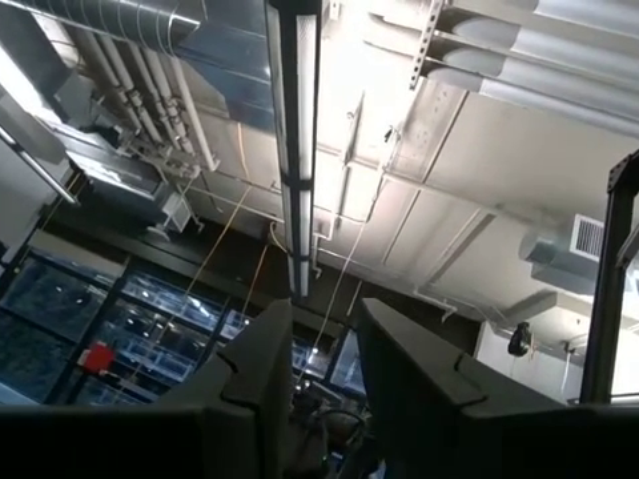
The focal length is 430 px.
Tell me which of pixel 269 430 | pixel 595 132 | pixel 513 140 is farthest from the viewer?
pixel 513 140

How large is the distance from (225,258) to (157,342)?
101.1 cm

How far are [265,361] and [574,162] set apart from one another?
2492mm

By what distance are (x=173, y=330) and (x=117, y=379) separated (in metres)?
0.606

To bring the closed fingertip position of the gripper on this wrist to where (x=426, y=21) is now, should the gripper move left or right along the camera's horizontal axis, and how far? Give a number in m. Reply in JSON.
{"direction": "right", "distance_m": 0.375}

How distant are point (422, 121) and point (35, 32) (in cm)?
238.5

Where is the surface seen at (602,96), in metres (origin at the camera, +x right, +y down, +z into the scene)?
(0.979, -0.496, 1.553)

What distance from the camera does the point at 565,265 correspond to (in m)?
2.181

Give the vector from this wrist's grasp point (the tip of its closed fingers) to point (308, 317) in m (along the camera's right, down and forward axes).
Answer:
(-0.111, 0.686, 3.798)

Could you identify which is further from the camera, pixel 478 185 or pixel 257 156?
pixel 257 156

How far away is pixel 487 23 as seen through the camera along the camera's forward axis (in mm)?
1512

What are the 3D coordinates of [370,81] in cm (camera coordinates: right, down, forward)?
(25.8, -80.6, 222.9)

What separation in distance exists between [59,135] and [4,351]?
1.947 m

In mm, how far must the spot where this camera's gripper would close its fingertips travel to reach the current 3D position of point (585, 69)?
1769

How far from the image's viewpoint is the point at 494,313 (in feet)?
11.867

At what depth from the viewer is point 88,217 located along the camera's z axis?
14.145 feet

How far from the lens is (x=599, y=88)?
60.86 inches

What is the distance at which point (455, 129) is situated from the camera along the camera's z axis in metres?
2.304

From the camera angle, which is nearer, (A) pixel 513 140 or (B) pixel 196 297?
(A) pixel 513 140

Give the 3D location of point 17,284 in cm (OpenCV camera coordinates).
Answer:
(-285.9, 42.3, 387.7)

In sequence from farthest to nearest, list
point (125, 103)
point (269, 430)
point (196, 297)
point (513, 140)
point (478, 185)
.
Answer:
point (196, 297)
point (125, 103)
point (478, 185)
point (513, 140)
point (269, 430)

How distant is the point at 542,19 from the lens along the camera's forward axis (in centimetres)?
146.1

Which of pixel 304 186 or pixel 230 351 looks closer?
pixel 230 351

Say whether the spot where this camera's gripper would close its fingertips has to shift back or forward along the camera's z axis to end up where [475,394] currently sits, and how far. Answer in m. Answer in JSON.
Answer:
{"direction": "back", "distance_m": 0.048}

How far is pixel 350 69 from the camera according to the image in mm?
2181

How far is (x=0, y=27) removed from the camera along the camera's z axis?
225.4 centimetres

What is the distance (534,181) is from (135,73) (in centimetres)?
258.0
